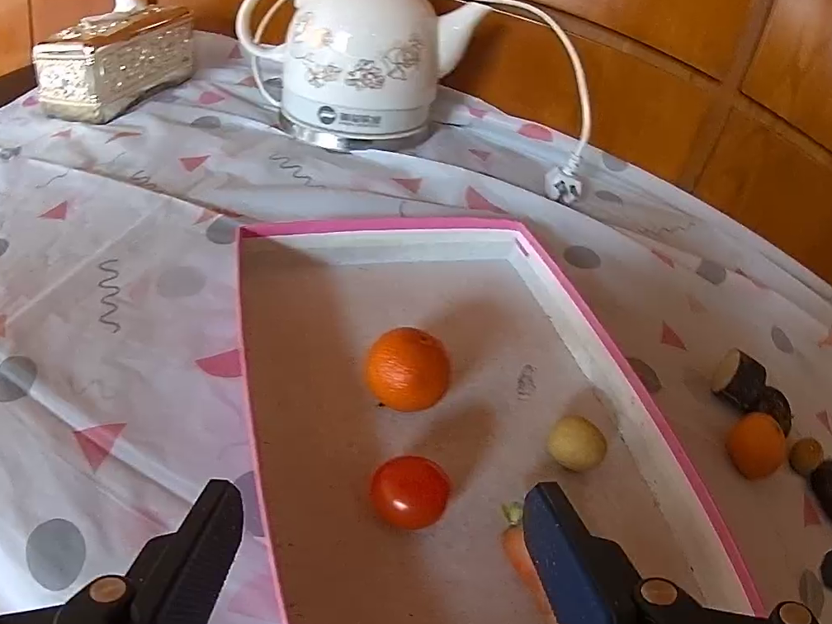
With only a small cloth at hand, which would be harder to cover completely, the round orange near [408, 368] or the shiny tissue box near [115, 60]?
The shiny tissue box.
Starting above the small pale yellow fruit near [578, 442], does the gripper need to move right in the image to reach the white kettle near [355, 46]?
No.
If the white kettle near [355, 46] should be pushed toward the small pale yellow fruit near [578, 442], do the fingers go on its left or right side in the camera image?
Left.
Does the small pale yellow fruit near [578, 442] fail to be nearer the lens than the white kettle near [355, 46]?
No.
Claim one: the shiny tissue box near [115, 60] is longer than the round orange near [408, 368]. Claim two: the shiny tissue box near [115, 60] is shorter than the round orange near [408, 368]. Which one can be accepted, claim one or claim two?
Claim one.
